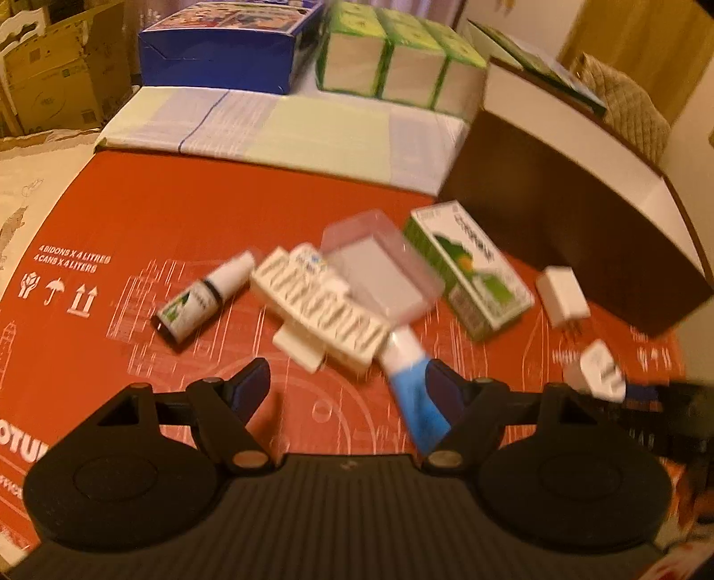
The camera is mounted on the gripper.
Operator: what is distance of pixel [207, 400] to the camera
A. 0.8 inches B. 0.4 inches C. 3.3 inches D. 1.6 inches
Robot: C. 3.3 inches
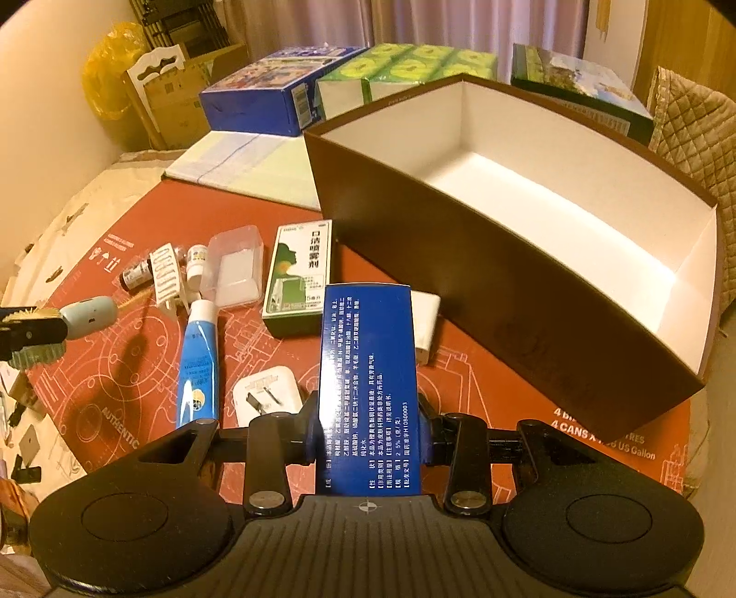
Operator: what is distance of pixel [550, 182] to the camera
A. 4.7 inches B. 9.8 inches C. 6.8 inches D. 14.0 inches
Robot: D. 14.0 inches
